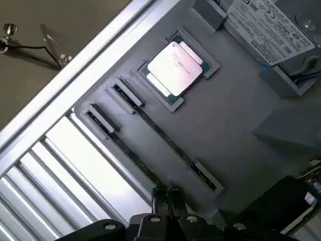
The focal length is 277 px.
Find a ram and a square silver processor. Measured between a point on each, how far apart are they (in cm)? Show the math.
Ram: pixel (132, 155), depth ≈ 27.4 cm
Square silver processor: pixel (175, 68), depth ≈ 26.0 cm
Difference in the image plane ≈ 9.3 cm
Depth difference = 27.4 - 26.0 = 1.4 cm
Total distance = sqrt(difference in the image plane^2 + depth difference^2) = sqrt(9.3^2 + 1.4^2) = 9.4 cm
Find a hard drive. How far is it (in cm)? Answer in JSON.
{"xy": [286, 13], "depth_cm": 16.9}
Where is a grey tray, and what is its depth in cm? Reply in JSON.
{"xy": [230, 125], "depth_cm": 27.0}
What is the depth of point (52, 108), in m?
0.293
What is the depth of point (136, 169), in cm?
27.7
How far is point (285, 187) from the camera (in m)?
0.226
